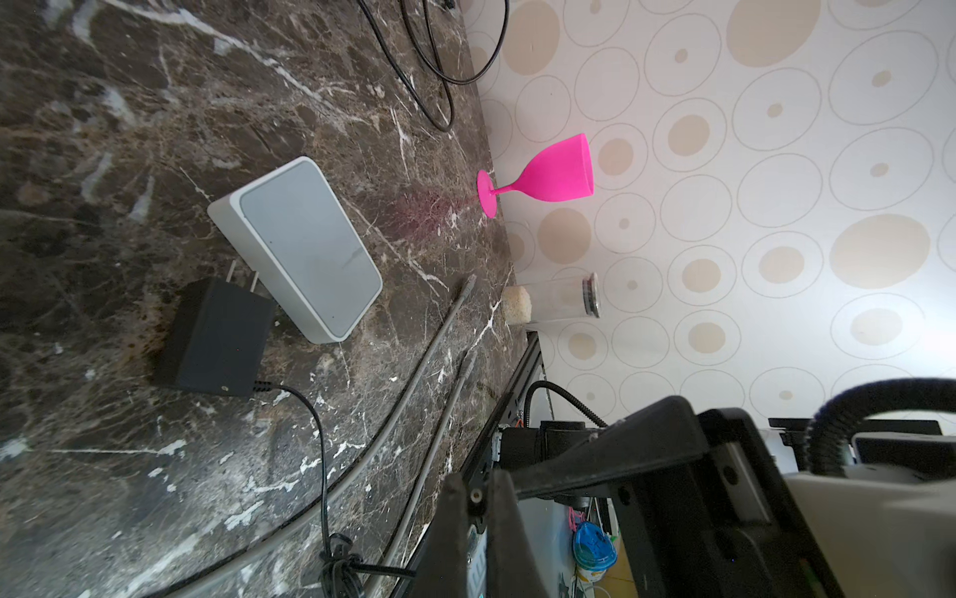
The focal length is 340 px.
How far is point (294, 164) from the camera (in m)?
0.211
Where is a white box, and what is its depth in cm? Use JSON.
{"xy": [284, 223], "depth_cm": 20.0}
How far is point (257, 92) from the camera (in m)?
0.218
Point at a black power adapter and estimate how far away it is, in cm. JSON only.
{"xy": [210, 358], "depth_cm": 15.6}
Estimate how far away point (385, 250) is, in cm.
31.3
